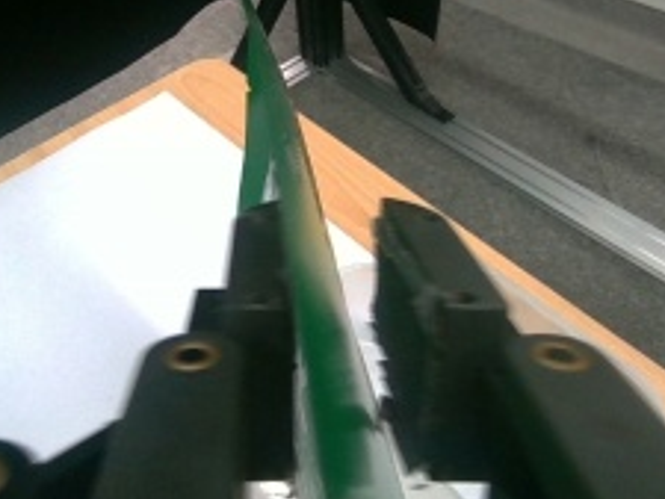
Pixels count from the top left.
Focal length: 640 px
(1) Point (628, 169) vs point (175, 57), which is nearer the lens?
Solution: The closer one is point (628, 169).
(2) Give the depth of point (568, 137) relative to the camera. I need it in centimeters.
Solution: Roughly 136 centimeters.
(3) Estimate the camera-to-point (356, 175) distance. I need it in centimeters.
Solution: About 43 centimeters from the camera.
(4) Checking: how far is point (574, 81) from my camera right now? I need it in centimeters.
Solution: 147 centimeters, roughly.
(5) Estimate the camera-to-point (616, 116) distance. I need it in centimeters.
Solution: 139 centimeters or so.
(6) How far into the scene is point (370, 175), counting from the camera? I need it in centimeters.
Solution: That's 43 centimeters.
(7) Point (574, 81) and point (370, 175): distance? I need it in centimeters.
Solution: About 121 centimeters.
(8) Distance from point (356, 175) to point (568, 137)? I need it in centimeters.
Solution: I get 106 centimeters.
